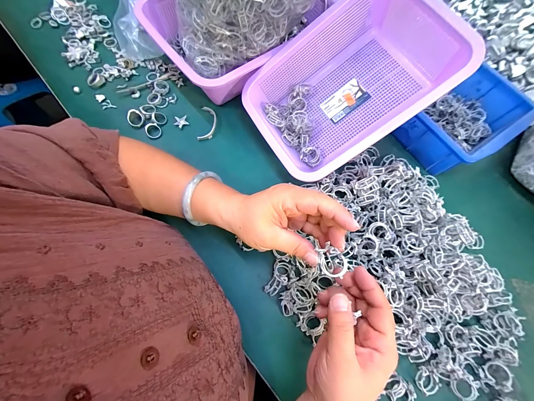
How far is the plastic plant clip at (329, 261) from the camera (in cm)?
21.7
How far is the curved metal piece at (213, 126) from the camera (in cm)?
39.3
